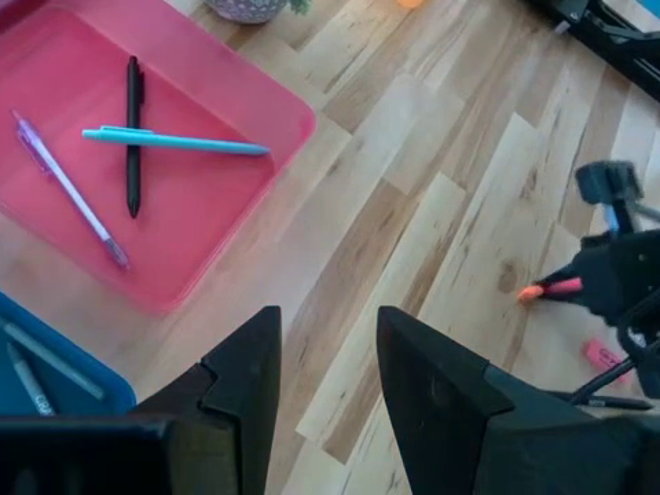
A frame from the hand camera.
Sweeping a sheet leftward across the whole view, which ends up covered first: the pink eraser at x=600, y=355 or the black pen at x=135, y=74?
the pink eraser
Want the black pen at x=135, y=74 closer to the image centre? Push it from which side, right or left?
left
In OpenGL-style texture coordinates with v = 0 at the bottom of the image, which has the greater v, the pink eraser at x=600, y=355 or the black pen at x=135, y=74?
the black pen
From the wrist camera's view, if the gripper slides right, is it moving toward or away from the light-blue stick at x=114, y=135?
away from
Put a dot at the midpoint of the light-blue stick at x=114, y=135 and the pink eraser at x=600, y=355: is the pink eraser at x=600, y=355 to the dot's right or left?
right
